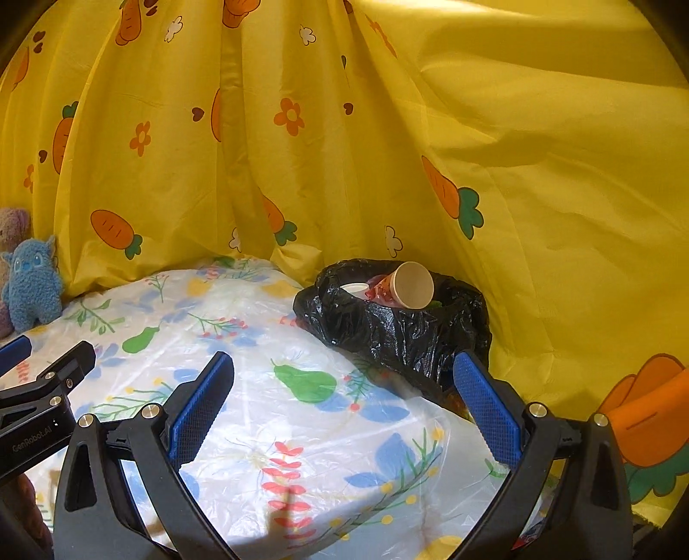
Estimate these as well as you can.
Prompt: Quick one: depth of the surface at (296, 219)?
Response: The surface at (296, 219) sits about 55.7 cm away.

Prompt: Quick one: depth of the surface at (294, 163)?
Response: The surface at (294, 163) sits about 50.1 cm away.

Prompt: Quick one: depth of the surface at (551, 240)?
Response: The surface at (551, 240) sits about 18.0 cm away.

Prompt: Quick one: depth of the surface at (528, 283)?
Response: The surface at (528, 283) sits about 22.4 cm away.

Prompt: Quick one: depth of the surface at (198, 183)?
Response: The surface at (198, 183) sits about 48.0 cm away.

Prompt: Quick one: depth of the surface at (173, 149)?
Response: The surface at (173, 149) sits about 42.2 cm away.

